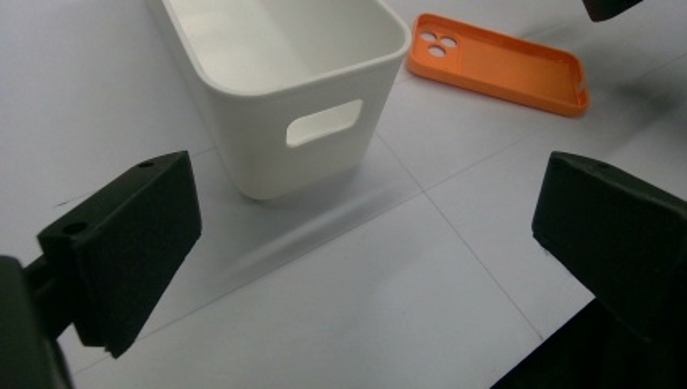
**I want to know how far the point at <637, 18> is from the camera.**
38.2cm

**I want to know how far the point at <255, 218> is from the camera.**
20.8cm

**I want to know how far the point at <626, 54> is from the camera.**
34.3cm

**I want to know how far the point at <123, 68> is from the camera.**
25.5cm

